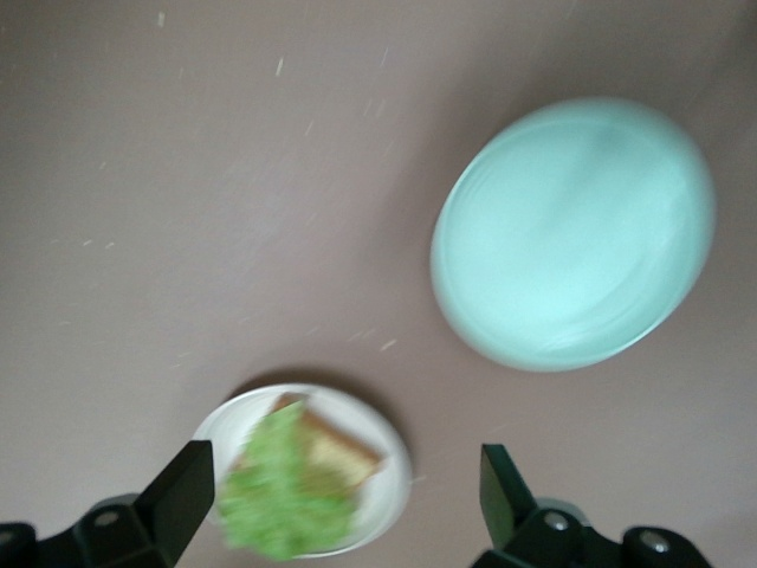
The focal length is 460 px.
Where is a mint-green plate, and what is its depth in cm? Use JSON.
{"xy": [574, 233], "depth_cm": 35.9}
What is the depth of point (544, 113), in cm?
33.5
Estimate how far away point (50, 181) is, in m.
0.367
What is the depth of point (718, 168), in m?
0.344
